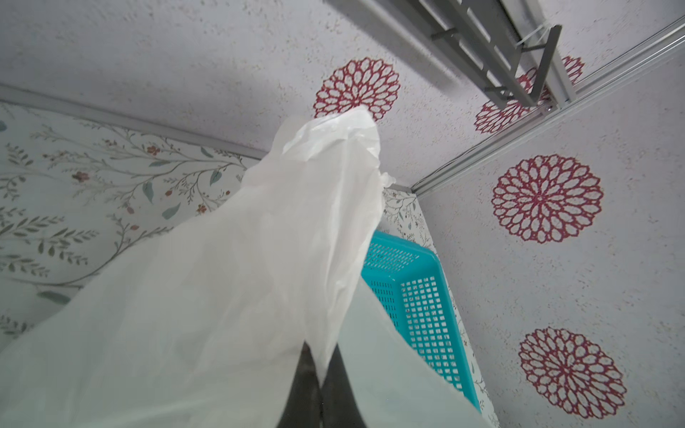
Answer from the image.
**Identify whichever of the surface at (519, 184) and the surface at (603, 360) lies farther from the camera. Use a full sentence.**
Between the surface at (519, 184) and the surface at (603, 360), the more distant from the lens is the surface at (519, 184).

**What's the distance from my viewpoint to the surface at (575, 181)? Use a full sentence.**
The distance between the lens and the surface at (575, 181) is 56.3 cm.

**How much distance separates the camera from the surface at (45, 301)? Use a full sentence.**
The surface at (45, 301) is at a depth of 24.3 cm.

**how far is it the surface at (535, 334) to the surface at (519, 184)
Use a full sentence.**
The segment joining the surface at (535, 334) and the surface at (519, 184) has a length of 35.8 cm.

**Give me the range from the camera to the surface at (86, 95). Use a full sentence.**
In this image, the depth of the surface at (86, 95) is roughly 33.9 cm.

**Depth of the surface at (535, 334) from the viewer? Use a full sentence.**
Relative to the camera, the surface at (535, 334) sits at a depth of 59.8 cm.

**Report the depth value at the surface at (157, 77). Use a full sentence.**
From where the picture was taken, the surface at (157, 77) is about 34.3 cm away.

**Any idea how far the surface at (45, 301) is from the surface at (86, 95)? Use a full sentence.**
The actual distance between the surface at (45, 301) and the surface at (86, 95) is close to 26.5 cm.

